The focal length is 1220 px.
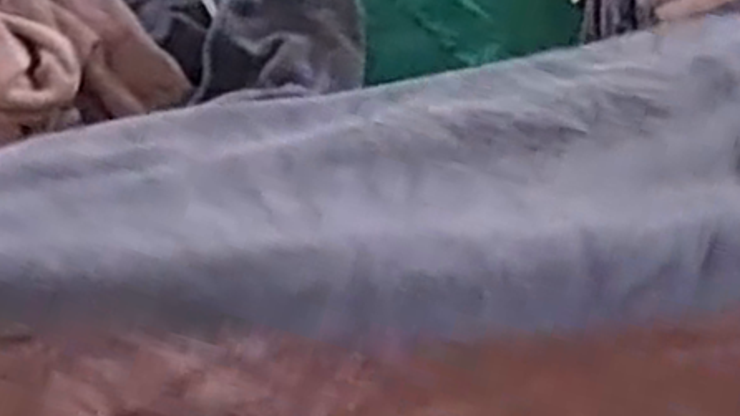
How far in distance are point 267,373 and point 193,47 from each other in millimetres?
471

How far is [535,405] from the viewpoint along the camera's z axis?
390mm

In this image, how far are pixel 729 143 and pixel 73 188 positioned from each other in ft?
0.628

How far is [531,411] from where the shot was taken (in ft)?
1.277

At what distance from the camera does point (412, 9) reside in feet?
2.854

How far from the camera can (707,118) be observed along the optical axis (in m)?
0.363

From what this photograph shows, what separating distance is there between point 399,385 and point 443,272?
93 millimetres

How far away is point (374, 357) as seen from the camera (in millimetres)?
386

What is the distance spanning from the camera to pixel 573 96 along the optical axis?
395mm

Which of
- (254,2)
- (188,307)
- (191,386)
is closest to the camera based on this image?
(188,307)

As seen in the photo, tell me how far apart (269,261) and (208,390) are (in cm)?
8.9

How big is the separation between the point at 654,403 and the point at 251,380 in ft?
0.415

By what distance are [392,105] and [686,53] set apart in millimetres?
102

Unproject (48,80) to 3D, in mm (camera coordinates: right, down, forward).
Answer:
(-189, -76, 741)

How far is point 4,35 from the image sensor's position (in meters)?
0.738

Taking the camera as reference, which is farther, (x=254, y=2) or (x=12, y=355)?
(x=254, y=2)

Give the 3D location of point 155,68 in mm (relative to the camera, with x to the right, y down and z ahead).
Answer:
(-138, -91, 803)

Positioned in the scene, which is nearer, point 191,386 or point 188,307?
point 188,307

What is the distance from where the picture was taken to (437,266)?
30.3 centimetres

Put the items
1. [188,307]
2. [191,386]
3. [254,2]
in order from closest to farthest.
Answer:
[188,307]
[191,386]
[254,2]

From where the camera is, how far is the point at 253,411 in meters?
0.386

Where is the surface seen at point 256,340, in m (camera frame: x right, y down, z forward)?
(-0.034, 0.040, 0.385)
